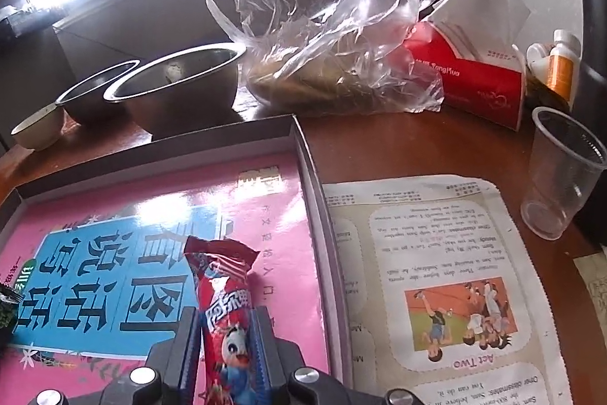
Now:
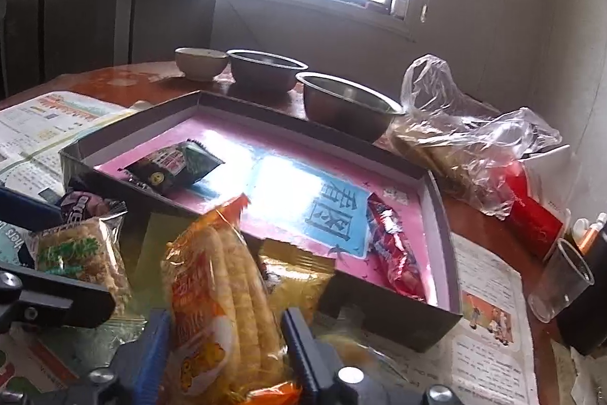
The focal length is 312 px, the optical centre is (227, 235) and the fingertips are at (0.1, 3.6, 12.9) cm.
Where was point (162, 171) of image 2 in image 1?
out of view
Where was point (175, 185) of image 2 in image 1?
out of view
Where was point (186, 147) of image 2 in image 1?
out of view
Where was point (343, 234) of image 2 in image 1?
[171, 318]
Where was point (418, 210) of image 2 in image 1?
[298, 185]
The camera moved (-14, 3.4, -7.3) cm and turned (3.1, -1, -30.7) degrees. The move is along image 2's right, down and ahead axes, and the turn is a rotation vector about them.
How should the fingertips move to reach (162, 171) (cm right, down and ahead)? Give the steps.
Same point in image 1: out of view, so can't triangulate
Depth ≈ 22.9 cm
Right of the camera ≈ -4.9 cm
Down from the camera ≈ -4.9 cm
Offset = (right, down, depth) - fingertips = (-4.9, -4.9, 22.9) - (0.1, 3.6, 12.9) = (-5.0, -8.5, 10.0) cm
Between the fingers? no
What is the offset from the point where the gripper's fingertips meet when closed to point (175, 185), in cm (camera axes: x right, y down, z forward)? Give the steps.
Same point in image 1: out of view, so can't triangulate
Depth ≈ 23.2 cm
Right of the camera ≈ -4.0 cm
Down from the camera ≈ -3.8 cm
Offset = (right, down, depth) - fingertips = (-4.0, -3.8, 23.2) - (0.1, 3.6, 12.9) = (-4.1, -7.4, 10.3) cm
Between the fingers? no
